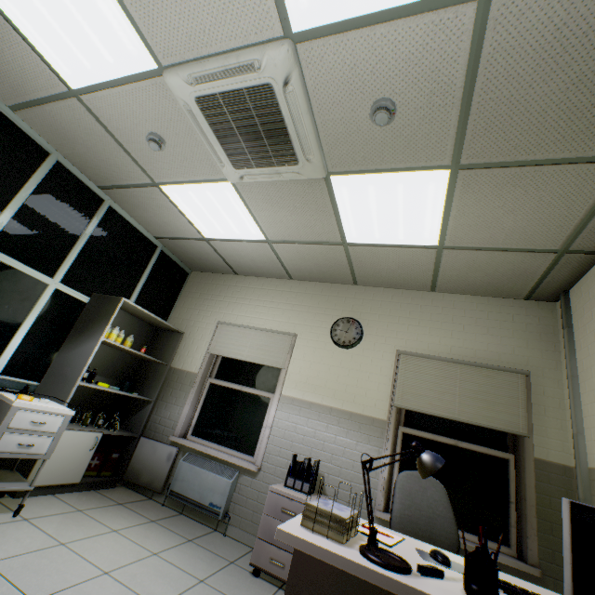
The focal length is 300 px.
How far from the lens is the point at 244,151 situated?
2.51 metres

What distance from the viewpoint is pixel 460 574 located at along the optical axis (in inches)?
53.2

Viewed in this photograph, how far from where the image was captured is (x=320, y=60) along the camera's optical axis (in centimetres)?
182

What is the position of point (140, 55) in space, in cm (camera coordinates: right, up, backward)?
(-109, 169, -207)

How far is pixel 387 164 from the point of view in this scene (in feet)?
7.68

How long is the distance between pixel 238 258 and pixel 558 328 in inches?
160

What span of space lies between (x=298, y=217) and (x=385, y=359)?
202 cm

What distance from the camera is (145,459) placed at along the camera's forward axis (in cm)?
389

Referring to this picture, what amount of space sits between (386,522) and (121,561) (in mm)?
2360

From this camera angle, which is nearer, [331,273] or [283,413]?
[283,413]

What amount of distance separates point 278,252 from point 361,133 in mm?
2053

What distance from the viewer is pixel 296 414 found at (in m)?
3.71

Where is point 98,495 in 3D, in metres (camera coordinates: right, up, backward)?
(-2.27, -2.26, -3.38)

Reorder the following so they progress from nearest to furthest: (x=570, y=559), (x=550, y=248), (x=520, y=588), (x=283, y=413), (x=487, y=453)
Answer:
1. (x=570, y=559)
2. (x=520, y=588)
3. (x=550, y=248)
4. (x=487, y=453)
5. (x=283, y=413)

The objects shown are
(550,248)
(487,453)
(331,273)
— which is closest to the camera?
(550,248)

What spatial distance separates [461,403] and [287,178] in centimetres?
292

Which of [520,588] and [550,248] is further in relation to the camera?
[550,248]

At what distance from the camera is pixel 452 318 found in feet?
12.1

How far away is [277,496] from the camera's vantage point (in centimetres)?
285

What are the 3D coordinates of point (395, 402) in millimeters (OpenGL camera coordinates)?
(1117, -1191, -3389)

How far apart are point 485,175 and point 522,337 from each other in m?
2.11

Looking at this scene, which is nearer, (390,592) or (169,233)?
(390,592)

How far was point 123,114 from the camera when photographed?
258cm
